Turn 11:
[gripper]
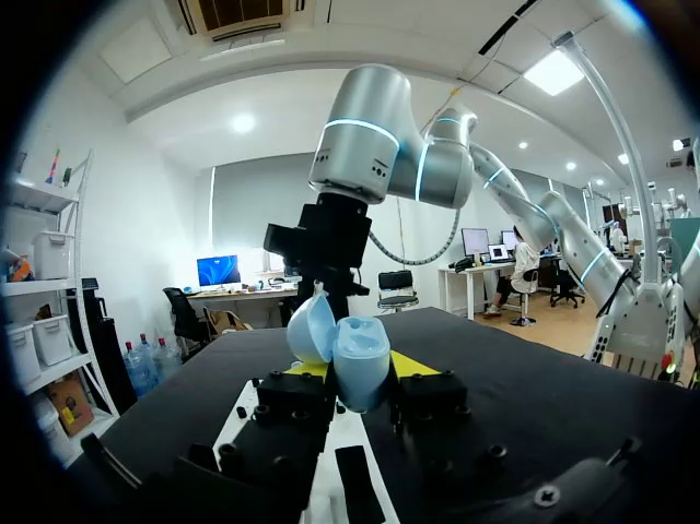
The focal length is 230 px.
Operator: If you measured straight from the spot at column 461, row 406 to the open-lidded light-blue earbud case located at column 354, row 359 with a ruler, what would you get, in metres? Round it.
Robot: 0.05 metres
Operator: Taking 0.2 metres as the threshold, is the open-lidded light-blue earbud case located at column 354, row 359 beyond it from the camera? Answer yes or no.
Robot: no
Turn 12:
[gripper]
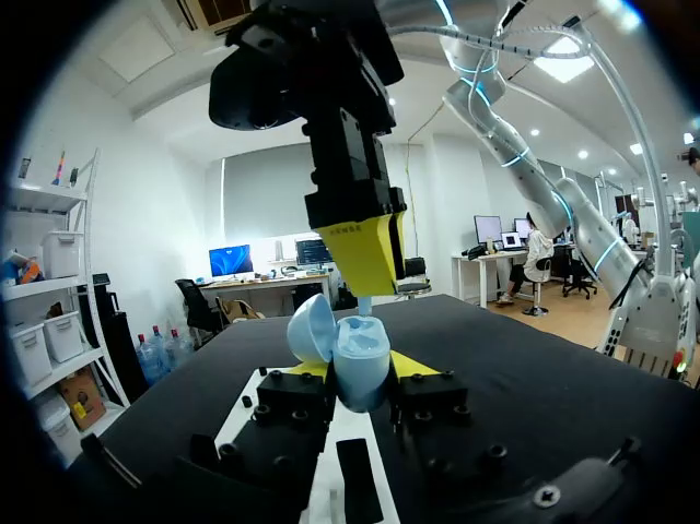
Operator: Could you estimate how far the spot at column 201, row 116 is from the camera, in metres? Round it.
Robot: 1.49 metres
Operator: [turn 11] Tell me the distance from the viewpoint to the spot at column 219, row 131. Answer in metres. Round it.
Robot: 1.78 metres
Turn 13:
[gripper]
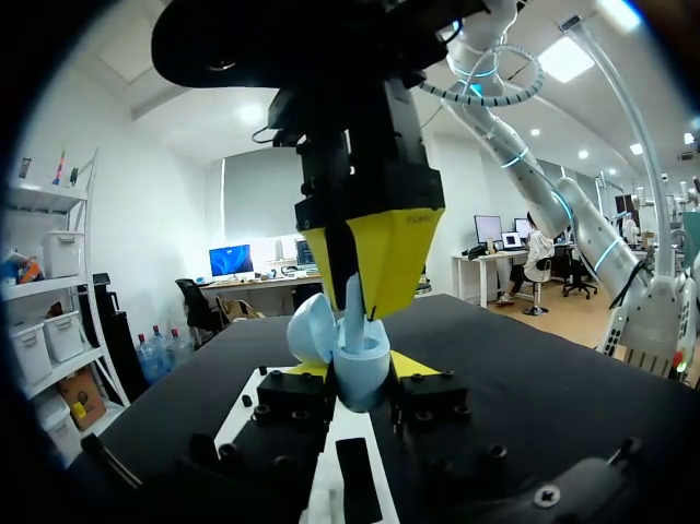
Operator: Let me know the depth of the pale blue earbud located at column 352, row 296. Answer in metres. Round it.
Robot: 0.08 metres
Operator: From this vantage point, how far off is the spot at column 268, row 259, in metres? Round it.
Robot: 2.62 metres
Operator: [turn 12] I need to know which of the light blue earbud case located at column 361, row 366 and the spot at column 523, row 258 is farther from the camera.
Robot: the spot at column 523, row 258
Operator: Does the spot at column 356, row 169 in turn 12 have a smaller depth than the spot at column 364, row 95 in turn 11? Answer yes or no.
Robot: yes
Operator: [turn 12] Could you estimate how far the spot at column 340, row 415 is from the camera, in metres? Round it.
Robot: 0.20 metres
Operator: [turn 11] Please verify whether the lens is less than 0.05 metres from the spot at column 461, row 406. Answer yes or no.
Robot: no
